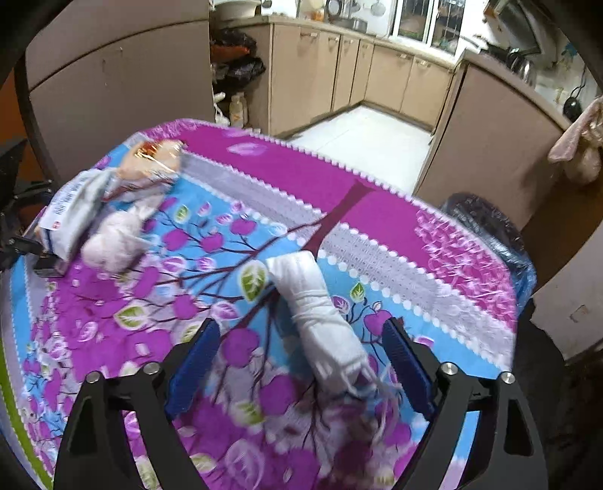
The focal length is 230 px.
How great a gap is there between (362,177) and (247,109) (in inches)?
43.99

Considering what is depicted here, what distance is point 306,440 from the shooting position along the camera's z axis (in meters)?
0.095

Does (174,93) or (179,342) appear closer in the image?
(179,342)

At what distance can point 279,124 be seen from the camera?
1.162m

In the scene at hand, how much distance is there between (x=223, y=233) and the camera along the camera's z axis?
17.3 cm

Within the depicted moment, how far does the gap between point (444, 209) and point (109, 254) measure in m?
0.735

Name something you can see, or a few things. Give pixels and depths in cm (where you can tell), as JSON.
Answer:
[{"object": "tall beige fridge", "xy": [112, 87]}, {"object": "blue bag", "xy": [486, 234], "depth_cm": 51.5}, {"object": "white rolled wad", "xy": [320, 308], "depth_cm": 12.5}]

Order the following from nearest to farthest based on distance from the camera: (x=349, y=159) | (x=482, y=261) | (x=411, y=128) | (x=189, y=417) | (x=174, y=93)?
(x=189, y=417)
(x=482, y=261)
(x=174, y=93)
(x=349, y=159)
(x=411, y=128)

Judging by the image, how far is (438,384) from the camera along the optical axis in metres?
0.063

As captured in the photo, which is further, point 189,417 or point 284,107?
point 284,107

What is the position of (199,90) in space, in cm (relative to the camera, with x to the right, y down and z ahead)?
(-34.3, -56.5, 57.6)

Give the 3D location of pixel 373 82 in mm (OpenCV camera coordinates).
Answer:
(717, -1750, 1746)

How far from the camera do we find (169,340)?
121 mm

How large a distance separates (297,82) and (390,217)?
4.165ft

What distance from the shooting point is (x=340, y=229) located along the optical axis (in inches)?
7.16

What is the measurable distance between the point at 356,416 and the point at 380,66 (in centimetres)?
253.5

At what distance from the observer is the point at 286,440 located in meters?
0.094

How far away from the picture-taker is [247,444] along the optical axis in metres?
0.091
